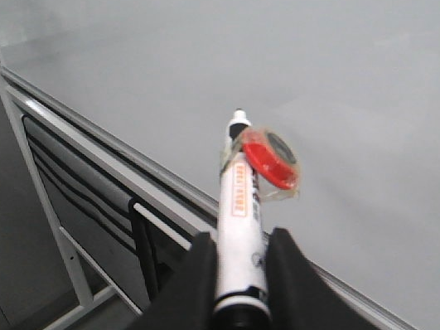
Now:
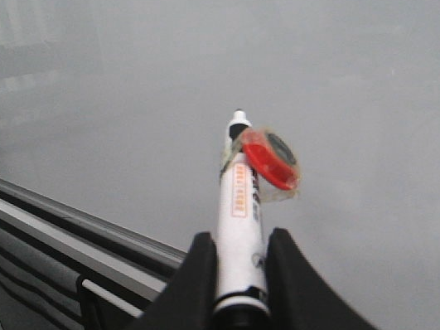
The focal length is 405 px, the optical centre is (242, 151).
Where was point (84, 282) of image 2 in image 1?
[136, 205]
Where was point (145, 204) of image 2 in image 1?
[196, 159]
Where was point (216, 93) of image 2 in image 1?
[279, 78]
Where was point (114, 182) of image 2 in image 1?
[167, 133]
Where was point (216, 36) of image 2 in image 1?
[286, 21]
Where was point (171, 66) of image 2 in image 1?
[233, 40]
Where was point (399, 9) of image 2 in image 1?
out of view
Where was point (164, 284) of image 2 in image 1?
[210, 228]
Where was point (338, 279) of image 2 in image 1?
[379, 271]
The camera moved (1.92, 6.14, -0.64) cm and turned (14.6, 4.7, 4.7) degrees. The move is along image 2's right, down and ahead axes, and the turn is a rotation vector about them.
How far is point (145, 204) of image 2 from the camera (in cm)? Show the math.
In image 1: (196, 159)
Lens distortion: small
Without the rotation = (196, 159) rotated by (-14.6, -4.7, -4.7) degrees = (165, 271)
Disparity in y = 271 - 204 = 67 px
Pixels from centre = 271 - 151 = 120 px
Depth = (focal length * move down - pixels from centre * move ahead) / disparity = (405 * 6.14 - 120 * (-0.64)) / 67 = (2486.7 - (-76.8)) / 67 = 2563.5 / 67 = 38.3 cm
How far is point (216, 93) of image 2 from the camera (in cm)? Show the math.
In image 1: (279, 78)
Lens distortion: small
Without the rotation = (279, 78) rotated by (-14.6, -4.7, -4.7) degrees = (243, 181)
Disparity in y = 181 - 93 = 88 px
Pixels from centre = 181 - 151 = 30 px
Depth = (focal length * move down - pixels from centre * move ahead) / disparity = (405 * 6.14 - 30 * (-0.64)) / 88 = (2486.7 - (-19.2)) / 88 = 2505.9 / 88 = 28.5 cm
